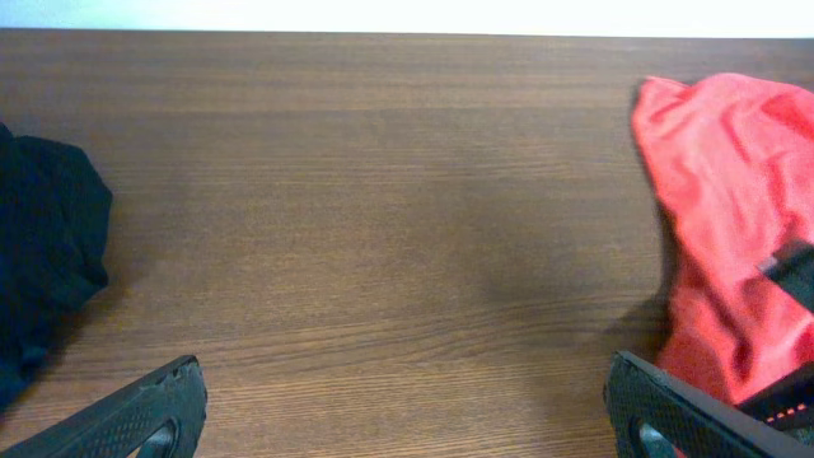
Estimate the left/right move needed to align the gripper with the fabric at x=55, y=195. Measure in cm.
26.1 centimeters left, approximately.
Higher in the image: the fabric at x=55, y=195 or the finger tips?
The fabric at x=55, y=195 is higher in the image.
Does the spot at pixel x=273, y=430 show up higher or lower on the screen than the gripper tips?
In the 2D image, the spot at pixel x=273, y=430 appears lower than the gripper tips.
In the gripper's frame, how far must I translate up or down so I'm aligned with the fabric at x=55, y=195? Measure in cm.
Go 3.7 centimeters down.
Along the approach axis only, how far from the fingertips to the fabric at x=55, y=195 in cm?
Approx. 21.0 centimeters.
